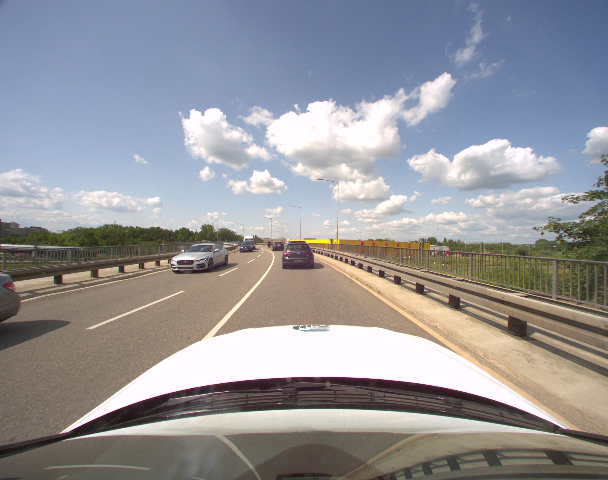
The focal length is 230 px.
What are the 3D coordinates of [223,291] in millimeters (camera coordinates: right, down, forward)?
(-2585, 1580, 6908)

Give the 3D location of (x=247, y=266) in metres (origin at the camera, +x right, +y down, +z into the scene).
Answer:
(-3.65, 1.64, 13.70)

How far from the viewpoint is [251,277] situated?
952 centimetres

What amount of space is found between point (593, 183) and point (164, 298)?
15803 millimetres

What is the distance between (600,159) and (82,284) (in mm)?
18985

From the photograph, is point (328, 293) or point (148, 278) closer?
point (328, 293)

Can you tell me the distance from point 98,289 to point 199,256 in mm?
3980

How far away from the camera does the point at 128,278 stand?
381 inches

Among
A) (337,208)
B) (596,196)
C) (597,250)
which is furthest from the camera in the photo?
(337,208)

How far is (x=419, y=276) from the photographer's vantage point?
5566 mm

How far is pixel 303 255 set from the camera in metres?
11.4

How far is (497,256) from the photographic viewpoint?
6781 mm

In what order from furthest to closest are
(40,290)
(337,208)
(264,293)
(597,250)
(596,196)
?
(337,208), (596,196), (597,250), (264,293), (40,290)

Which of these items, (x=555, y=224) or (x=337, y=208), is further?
(x=337, y=208)

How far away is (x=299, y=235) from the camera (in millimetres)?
47903

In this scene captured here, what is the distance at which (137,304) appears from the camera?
560cm

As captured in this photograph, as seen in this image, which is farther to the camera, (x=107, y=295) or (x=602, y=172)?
(x=602, y=172)

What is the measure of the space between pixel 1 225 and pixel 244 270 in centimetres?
2829

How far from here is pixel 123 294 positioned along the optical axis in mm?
6699

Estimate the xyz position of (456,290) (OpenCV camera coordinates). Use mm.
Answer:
(2729, 951, 4182)

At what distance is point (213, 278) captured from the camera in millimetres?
9253

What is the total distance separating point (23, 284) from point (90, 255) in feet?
32.4

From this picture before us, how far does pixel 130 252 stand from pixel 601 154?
80.2ft
